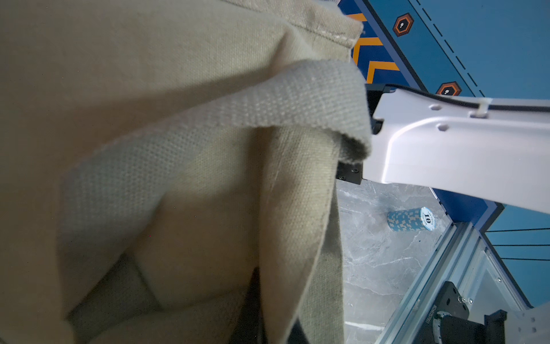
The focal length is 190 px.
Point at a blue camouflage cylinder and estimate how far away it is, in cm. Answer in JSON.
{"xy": [417, 219], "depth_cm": 35.8}
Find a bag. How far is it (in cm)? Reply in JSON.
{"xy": [222, 199], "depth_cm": 8.7}
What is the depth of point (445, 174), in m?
0.121
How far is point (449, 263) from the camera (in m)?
0.447
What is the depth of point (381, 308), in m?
0.341
